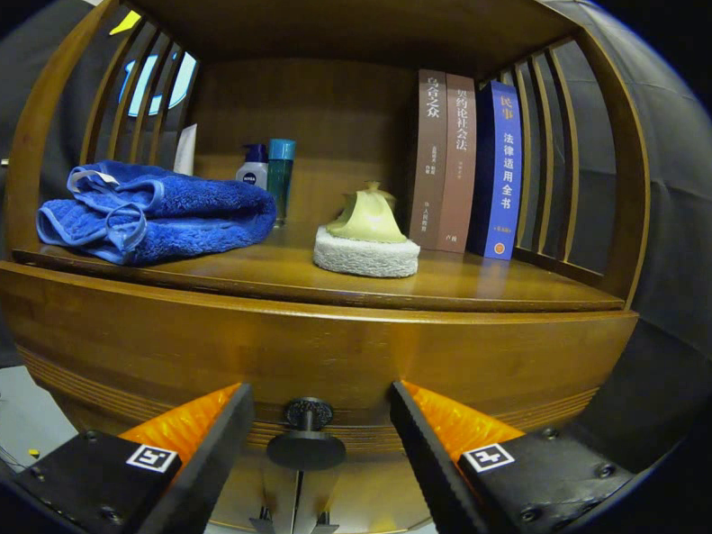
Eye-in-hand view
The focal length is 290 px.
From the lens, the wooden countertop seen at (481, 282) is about 19.9 centimetres away.
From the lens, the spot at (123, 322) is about 11.2 centimetres away.
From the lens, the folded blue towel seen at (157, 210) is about 15.3 centimetres away.
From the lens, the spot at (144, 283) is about 13.3 centimetres away.
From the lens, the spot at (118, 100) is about 20.7 centimetres away.
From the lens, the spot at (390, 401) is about 13.6 centimetres away.
